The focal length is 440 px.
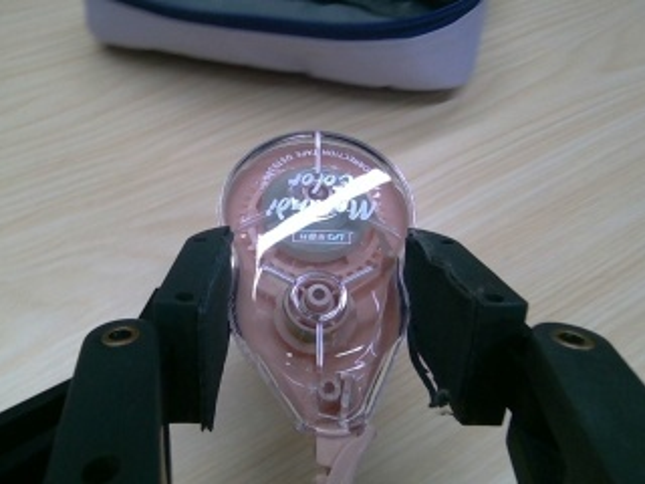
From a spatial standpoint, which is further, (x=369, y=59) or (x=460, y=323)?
(x=369, y=59)

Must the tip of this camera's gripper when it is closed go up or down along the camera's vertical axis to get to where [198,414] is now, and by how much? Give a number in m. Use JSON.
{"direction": "down", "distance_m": 0.021}

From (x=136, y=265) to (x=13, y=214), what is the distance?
65mm

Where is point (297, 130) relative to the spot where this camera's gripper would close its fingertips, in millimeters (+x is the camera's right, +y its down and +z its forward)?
(-12, -64, 106)

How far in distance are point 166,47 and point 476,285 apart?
0.696ft

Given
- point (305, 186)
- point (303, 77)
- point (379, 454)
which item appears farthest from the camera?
point (303, 77)

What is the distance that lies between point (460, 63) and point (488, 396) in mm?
189

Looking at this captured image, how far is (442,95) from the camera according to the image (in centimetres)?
24.3

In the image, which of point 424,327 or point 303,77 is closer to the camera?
point 424,327

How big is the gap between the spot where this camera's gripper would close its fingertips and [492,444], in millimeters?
79

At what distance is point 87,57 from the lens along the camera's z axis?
25.0cm

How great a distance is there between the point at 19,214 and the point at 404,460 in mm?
179

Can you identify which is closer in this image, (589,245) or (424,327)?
(424,327)

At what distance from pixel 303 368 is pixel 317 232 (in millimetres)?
29

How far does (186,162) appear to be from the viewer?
7.94 inches

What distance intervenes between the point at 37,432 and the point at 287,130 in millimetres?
182

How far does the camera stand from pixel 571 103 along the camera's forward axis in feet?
0.805

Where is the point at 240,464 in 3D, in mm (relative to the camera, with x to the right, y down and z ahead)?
(-24, 66, 128)

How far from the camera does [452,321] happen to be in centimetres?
7.9

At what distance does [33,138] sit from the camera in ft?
0.675

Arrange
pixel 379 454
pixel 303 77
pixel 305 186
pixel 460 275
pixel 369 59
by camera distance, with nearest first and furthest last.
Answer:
1. pixel 460 275
2. pixel 305 186
3. pixel 379 454
4. pixel 369 59
5. pixel 303 77

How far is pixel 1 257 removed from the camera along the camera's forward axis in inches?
6.44

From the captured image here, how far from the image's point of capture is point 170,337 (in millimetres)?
69

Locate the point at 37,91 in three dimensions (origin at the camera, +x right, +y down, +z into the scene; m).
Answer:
(-0.158, -0.084, 0.228)

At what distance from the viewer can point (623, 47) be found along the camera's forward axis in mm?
283

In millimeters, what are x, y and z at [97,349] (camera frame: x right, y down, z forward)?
(-33, 16, 61)

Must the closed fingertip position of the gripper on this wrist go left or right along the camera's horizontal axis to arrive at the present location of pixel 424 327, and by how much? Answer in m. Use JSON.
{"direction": "right", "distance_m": 0.021}
